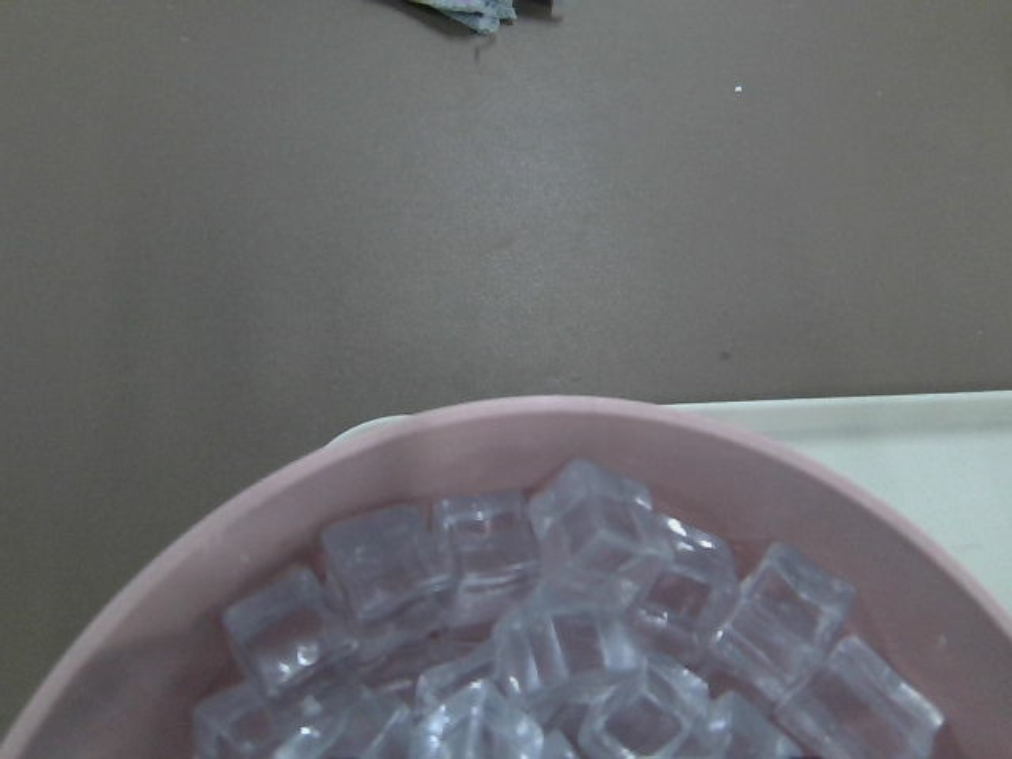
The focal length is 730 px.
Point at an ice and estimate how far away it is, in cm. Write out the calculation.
Pixel: (781, 628)
Endpoints: (743, 681), (818, 566)
Span in pixels = sqrt((818 - 743)**2 + (681 - 566)**2) = 137 px
Physical span ~ 3.0 cm
Depth = focal length * physical span / span in pixels = 730 * 3.0 / 137 = 16.0 cm
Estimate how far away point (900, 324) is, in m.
0.276
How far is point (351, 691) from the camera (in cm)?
15.2
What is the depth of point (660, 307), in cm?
26.9
